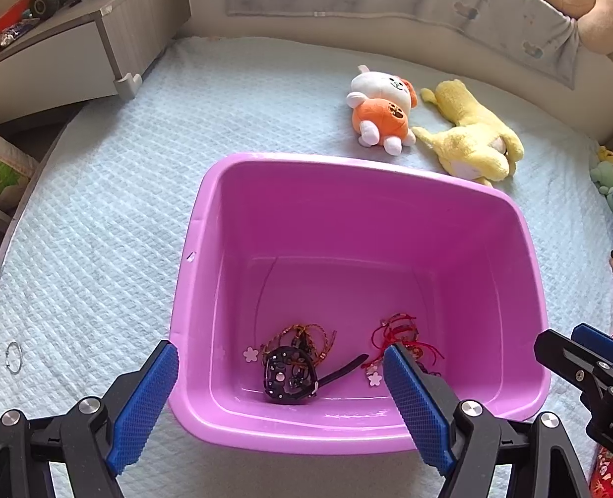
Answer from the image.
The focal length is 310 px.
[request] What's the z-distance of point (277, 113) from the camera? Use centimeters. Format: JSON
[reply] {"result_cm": 57.2}
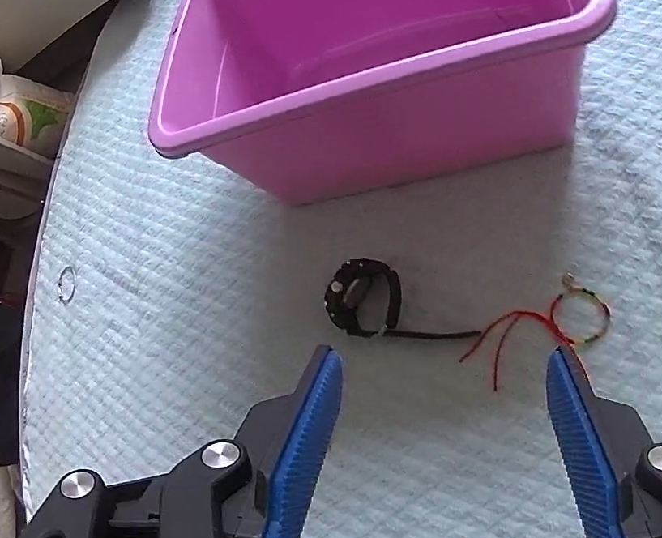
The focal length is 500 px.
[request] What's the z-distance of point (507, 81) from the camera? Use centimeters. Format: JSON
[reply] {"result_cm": 30.7}
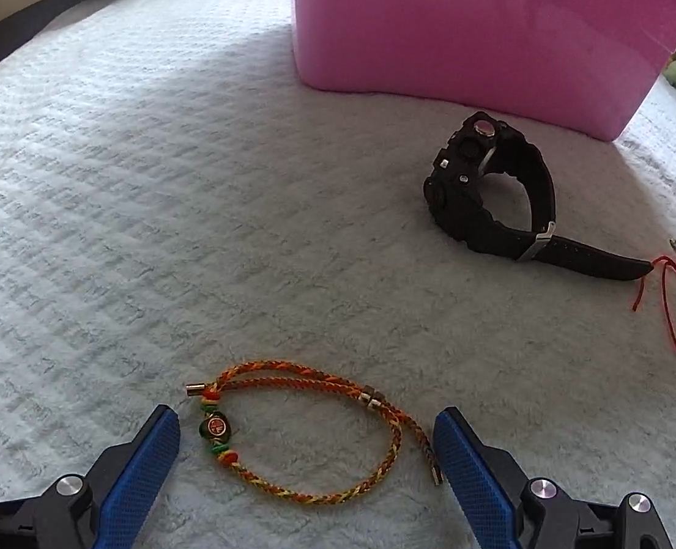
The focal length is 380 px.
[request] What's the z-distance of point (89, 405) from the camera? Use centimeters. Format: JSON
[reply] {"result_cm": 10.5}
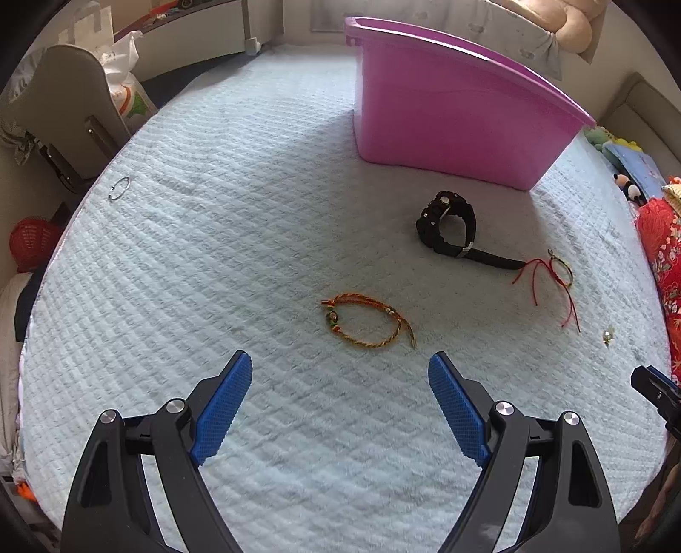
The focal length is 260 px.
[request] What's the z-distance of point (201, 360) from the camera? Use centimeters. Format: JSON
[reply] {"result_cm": 19.5}
